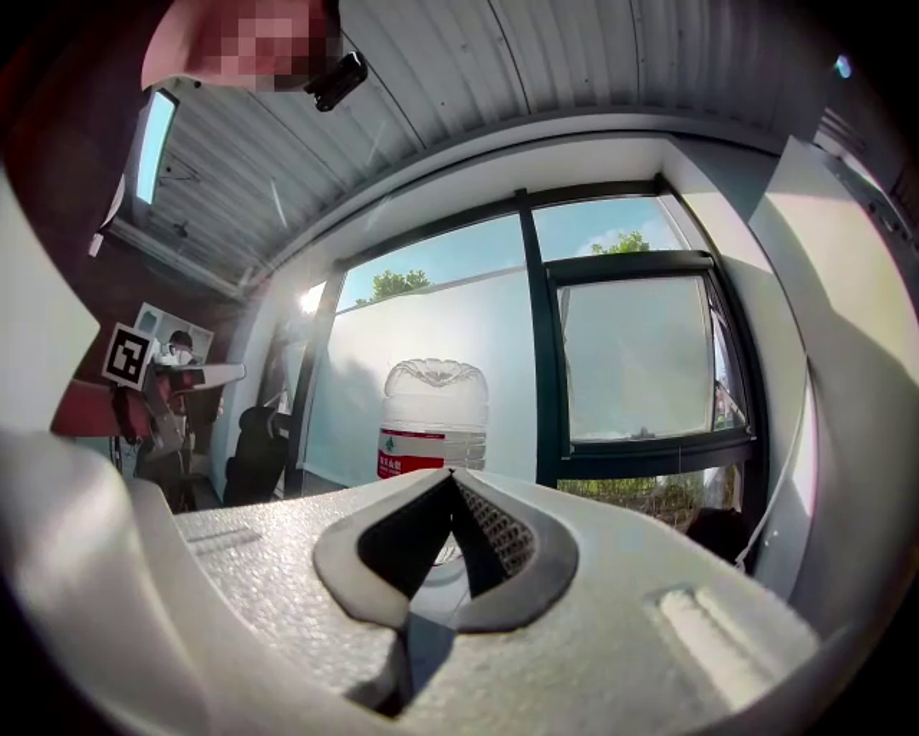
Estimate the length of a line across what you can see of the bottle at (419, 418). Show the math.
Physical size: about 21.4 cm
Opposite edges: (382, 416), (487, 422)
Size in pixels = sqrt((487 - 382)^2 + (422 - 416)^2) = 105 px
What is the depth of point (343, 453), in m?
1.208
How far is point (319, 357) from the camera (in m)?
1.556
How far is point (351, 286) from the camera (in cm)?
168.1
